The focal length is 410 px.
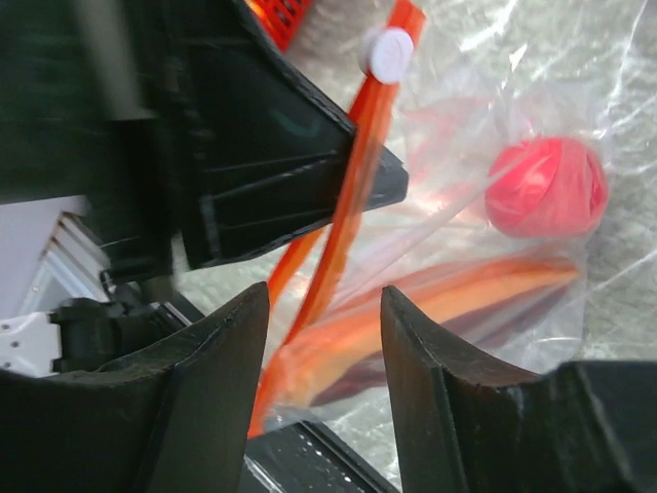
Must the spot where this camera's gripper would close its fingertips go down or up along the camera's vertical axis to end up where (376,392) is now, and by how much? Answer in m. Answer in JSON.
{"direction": "down", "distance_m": 0.129}

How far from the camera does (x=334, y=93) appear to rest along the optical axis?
18.52 inches

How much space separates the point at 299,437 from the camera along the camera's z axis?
0.430 meters

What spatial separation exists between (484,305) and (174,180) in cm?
23.3

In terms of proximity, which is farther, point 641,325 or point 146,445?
point 641,325

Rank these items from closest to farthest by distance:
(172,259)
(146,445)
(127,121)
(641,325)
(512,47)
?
(146,445) → (127,121) → (172,259) → (641,325) → (512,47)

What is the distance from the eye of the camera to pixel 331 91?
47.3 centimetres

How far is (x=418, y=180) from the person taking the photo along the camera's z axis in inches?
16.25

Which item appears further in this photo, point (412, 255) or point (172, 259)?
point (412, 255)

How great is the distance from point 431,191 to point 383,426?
0.237 m

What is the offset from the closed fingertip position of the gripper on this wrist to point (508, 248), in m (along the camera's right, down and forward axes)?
(0.163, -0.015, 0.218)

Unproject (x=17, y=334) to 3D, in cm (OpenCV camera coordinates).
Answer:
(-29.9, 8.4, 37.4)

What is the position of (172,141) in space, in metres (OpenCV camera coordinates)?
(-0.039, -0.025, 0.096)

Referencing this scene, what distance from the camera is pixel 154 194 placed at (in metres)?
0.101

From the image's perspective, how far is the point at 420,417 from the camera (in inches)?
3.01

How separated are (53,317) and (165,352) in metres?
0.409

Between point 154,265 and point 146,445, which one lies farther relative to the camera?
point 154,265

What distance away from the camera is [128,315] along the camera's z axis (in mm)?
513

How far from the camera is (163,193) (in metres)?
0.102

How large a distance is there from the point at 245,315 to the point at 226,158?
1.73 inches

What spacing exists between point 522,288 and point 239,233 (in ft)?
0.775

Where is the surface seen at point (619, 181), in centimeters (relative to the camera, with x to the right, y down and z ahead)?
(23.9, -5.3, 33.6)

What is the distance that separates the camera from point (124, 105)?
0.272 ft

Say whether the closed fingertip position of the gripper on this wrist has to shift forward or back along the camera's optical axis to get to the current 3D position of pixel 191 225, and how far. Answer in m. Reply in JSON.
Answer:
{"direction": "back", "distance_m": 0.039}

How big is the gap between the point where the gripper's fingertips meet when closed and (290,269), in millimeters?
37

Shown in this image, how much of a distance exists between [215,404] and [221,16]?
0.088 metres

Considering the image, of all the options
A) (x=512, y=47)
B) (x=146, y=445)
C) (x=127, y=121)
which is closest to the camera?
(x=146, y=445)
